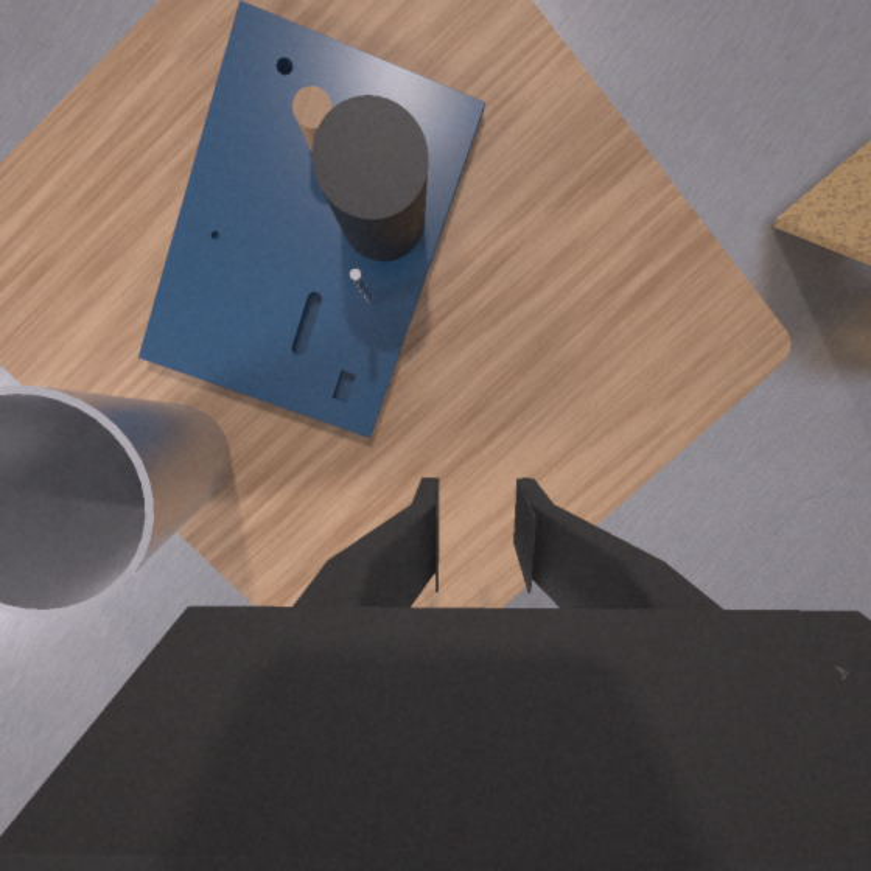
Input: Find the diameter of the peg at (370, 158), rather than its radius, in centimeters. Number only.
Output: 4.4
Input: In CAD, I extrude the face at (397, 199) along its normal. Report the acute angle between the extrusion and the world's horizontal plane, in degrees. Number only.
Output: 89
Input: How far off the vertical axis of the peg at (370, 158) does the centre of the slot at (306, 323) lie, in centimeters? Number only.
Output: 6.9
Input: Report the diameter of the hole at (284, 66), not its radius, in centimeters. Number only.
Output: 0.8
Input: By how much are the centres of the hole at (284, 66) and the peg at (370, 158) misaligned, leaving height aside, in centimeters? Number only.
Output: 8.7
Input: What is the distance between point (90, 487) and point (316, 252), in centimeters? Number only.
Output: 16.7
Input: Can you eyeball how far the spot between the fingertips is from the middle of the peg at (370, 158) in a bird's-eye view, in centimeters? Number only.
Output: 13.0
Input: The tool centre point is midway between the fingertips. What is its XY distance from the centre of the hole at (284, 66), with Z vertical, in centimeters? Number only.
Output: 21.4
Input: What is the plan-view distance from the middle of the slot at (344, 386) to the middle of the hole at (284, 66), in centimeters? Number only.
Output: 16.3
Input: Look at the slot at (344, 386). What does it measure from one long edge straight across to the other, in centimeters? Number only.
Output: 0.8
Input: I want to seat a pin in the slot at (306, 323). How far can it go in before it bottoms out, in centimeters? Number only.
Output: 0.7
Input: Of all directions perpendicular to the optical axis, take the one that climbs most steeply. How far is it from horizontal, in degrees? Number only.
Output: 8
